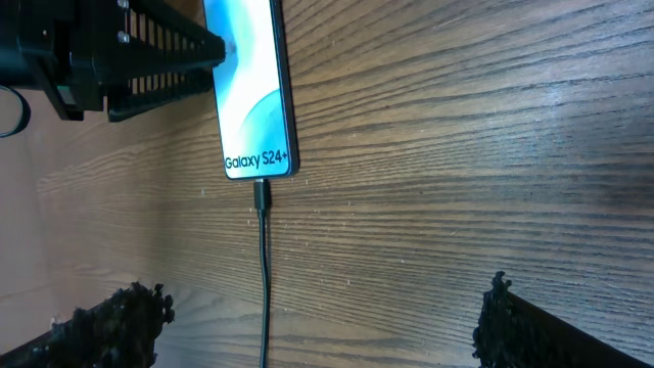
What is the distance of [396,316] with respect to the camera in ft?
0.63

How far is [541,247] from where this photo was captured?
0.14 metres

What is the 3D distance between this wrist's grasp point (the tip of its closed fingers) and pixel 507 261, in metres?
0.10

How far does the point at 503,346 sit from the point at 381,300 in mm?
117

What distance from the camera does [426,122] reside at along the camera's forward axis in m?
0.17

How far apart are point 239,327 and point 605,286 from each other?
26.2 centimetres

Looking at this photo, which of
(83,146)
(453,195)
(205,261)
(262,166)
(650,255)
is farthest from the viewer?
(83,146)

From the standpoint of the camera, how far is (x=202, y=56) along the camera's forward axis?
0.719 feet

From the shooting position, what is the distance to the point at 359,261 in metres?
0.20

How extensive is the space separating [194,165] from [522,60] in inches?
10.42

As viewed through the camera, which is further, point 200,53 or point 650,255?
point 200,53

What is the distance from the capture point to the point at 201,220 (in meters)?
0.31

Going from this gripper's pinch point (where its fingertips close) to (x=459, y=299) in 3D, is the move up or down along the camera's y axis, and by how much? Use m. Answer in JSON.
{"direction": "down", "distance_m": 0.025}

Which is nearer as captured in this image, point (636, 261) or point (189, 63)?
point (636, 261)

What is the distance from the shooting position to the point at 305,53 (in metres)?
0.21

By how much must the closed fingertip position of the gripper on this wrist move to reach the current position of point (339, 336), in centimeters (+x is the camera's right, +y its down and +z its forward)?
(1.1, 6.9, 12.7)

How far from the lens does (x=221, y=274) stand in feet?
0.98

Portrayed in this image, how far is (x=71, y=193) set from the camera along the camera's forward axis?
55.5cm

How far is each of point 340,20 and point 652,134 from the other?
15.1 centimetres

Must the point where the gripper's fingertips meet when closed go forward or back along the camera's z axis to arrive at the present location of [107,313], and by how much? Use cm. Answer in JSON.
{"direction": "back", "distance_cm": 2.2}

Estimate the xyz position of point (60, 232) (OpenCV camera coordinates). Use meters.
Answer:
(-0.504, 0.096, 0.629)

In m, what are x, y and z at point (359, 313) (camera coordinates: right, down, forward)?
(0.022, 0.083, 0.210)

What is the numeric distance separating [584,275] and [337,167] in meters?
0.13

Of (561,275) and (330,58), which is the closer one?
(561,275)

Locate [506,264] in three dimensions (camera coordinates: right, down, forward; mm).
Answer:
(85, 38, 154)

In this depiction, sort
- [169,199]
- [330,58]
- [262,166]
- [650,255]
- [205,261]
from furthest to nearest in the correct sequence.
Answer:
[169,199] → [205,261] → [262,166] → [330,58] → [650,255]

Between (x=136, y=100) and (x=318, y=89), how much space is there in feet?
0.45
